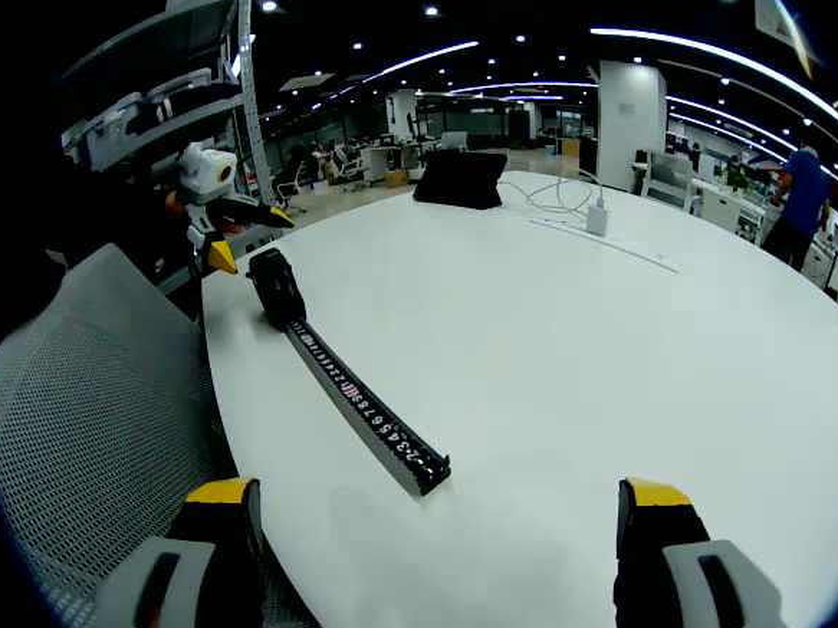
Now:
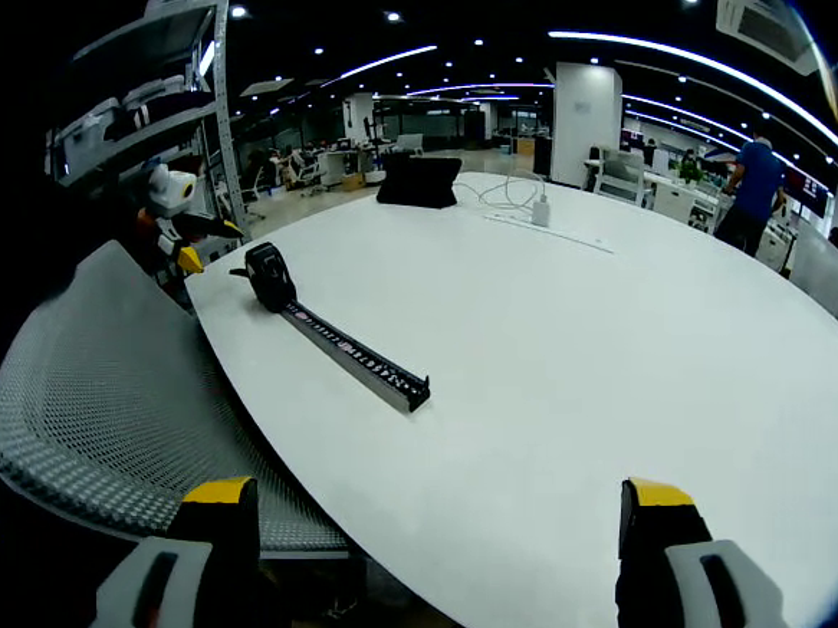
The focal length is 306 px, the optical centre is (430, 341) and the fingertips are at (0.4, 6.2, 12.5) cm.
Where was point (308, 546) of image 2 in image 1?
out of view
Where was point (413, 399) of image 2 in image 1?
[427, 480]
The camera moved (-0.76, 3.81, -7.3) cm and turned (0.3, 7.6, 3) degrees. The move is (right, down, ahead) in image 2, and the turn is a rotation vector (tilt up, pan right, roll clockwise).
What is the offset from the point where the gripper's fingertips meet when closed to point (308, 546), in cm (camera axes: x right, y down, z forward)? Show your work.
Match in image 1: out of view, so can't triangulate
Estimated depth ≈ 14.0 cm
Right of the camera ≈ -7.2 cm
Down from the camera ≈ 12.1 cm
From the fingertips = (right, down, depth) − fingertips = (-7.2, 12.1, 14.0) − (0.4, 6.2, 12.5) = (-7.6, 5.9, 1.5) cm
Would closing now pinch that exact spot? no
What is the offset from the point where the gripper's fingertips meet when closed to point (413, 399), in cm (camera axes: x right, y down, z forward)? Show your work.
Match in image 1: (427, 480)
Lens distortion: too large to triangulate
Estimated depth ≈ 24.2 cm
Right of the camera = (x − centre x) × depth / focal length = (413 − 430) × 24.2 / 306 = -1.3 cm
Down from the camera = (y − centre y) × depth / focal length = (399 − 341) × 24.2 / 306 = 4.6 cm
From the fingertips = (right, down, depth) − fingertips = (-1.3, 4.6, 24.2) − (0.4, 6.2, 12.5) = (-1.7, -1.6, 11.7) cm
Would closing now pinch that exact spot? no
